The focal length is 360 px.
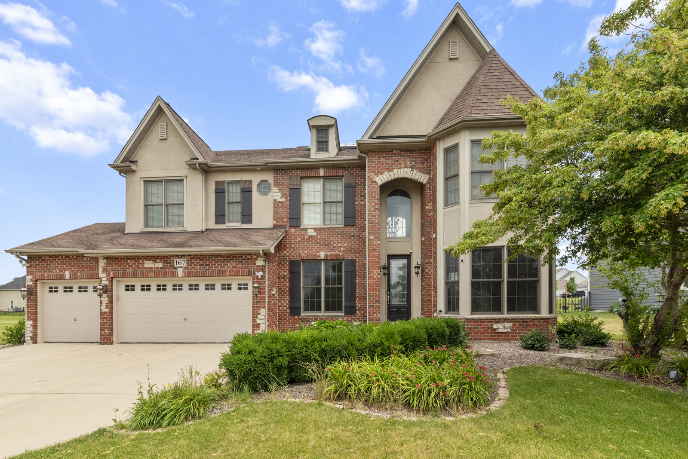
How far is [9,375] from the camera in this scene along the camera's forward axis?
27.0 ft

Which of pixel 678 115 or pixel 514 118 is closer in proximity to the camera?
pixel 678 115

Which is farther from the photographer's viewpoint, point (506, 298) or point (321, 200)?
point (321, 200)

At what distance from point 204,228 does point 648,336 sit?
1296cm

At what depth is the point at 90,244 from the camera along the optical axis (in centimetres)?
1247

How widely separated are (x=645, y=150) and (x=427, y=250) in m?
6.71

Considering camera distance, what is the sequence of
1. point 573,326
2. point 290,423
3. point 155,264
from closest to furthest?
1. point 290,423
2. point 573,326
3. point 155,264

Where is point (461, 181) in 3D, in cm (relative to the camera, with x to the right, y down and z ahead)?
(335, -137, 1039)

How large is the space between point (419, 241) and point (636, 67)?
759 cm

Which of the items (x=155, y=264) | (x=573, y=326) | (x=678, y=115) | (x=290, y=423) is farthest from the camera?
(x=155, y=264)

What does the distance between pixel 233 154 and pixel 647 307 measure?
14616 millimetres

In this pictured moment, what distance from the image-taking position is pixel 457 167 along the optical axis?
10586mm

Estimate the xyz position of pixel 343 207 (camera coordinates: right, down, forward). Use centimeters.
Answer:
(-1, -77, 1292)

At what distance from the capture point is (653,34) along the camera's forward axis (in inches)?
228

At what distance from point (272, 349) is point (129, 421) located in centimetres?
222

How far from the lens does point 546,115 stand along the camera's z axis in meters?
7.14

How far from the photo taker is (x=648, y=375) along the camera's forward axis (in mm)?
6594

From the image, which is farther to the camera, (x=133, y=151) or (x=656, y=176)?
(x=133, y=151)

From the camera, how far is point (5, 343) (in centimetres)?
1267

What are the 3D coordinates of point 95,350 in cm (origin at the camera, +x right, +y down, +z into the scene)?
(-757, 368, 1108)

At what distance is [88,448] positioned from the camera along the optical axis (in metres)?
4.37

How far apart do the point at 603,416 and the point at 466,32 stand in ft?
37.7

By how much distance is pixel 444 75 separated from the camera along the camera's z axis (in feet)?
40.0
